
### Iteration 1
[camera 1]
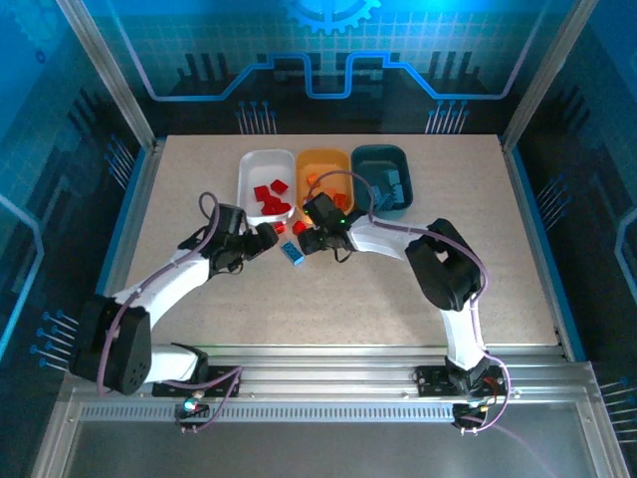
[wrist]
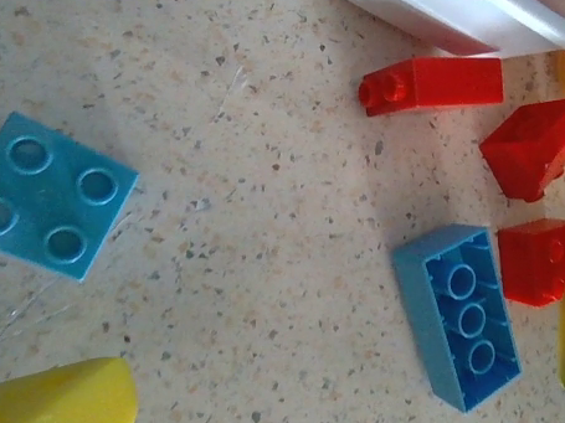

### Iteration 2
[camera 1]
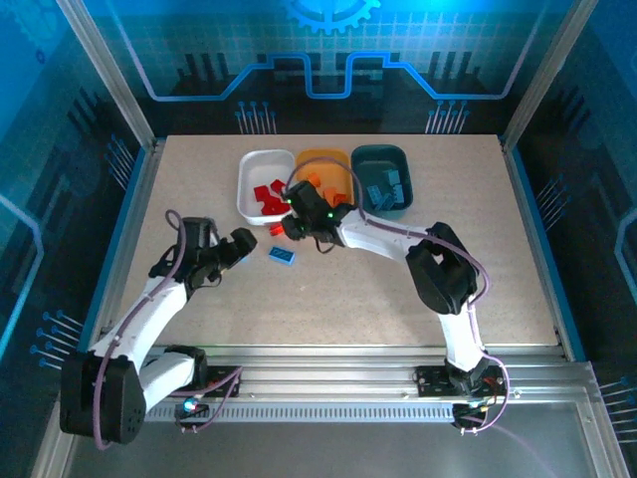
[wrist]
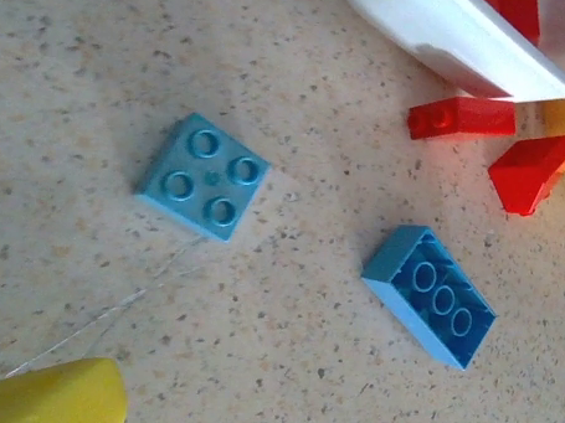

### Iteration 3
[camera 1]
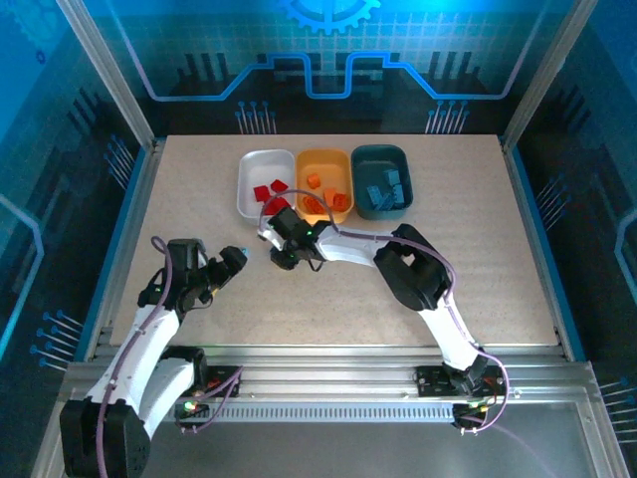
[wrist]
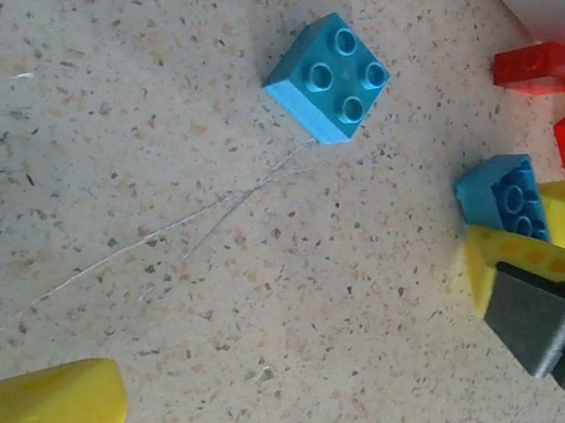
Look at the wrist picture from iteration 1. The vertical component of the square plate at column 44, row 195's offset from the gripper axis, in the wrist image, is 1 inch up.
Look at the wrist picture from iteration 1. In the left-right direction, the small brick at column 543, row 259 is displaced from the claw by 3 inches right.
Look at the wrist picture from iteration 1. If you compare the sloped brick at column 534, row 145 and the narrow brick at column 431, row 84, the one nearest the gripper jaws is the narrow brick.
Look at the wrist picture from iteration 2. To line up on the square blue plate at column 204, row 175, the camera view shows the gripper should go up.
